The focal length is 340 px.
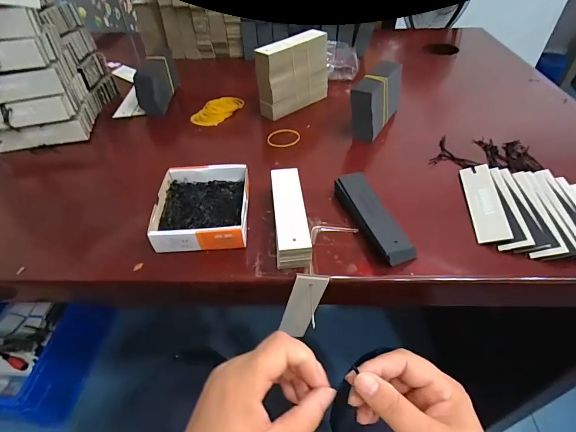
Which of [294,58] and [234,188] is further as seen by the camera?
[294,58]

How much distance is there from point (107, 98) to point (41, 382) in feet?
2.317

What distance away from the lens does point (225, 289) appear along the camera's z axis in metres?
1.119

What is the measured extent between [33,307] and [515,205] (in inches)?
47.21

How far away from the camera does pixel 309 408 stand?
22.4 centimetres

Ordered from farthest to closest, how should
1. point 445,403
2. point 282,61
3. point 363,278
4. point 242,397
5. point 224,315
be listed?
1. point 224,315
2. point 282,61
3. point 363,278
4. point 445,403
5. point 242,397

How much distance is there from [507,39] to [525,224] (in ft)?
6.847

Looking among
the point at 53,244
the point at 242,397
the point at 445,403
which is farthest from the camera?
the point at 53,244

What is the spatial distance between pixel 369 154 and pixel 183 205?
0.291m

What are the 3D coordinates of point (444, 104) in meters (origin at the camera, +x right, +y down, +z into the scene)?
(0.517, -0.368, 1.128)

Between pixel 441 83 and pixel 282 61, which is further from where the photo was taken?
pixel 441 83

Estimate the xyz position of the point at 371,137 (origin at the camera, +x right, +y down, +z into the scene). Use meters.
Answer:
(0.123, -0.115, 0.502)

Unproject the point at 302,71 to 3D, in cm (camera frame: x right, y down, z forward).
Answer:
(2.3, -23.1, 54.2)

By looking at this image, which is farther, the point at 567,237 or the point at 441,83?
the point at 441,83

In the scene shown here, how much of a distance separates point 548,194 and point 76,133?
63.7 centimetres

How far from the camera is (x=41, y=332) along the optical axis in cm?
93.2

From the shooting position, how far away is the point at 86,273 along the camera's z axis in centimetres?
58.9

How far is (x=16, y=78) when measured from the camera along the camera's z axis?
44.1cm

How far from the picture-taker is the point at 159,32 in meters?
0.746

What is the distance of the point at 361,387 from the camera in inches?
9.12

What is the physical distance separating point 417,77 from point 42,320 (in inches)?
55.45

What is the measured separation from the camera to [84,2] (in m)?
1.074

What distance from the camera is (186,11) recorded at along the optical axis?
0.698 metres
